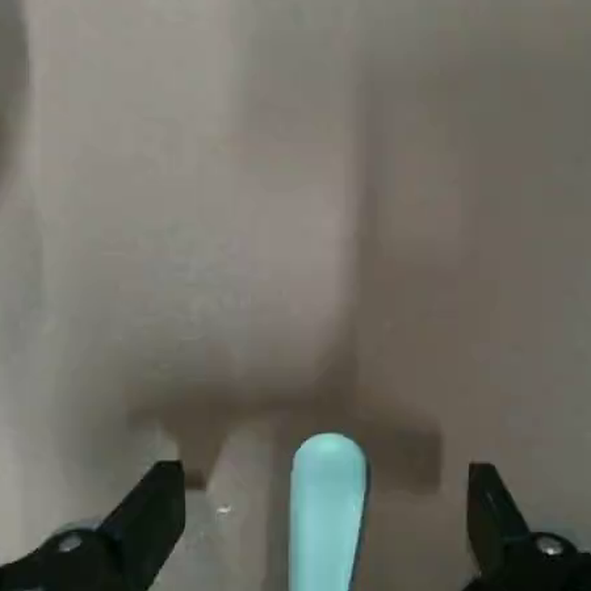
how to center the jaws on the pale green IKEA spoon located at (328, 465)? left or right, up or down, how much
Use cm. Answer in JSON. Positive means right and down.
=> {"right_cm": 0.0, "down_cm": -0.5}
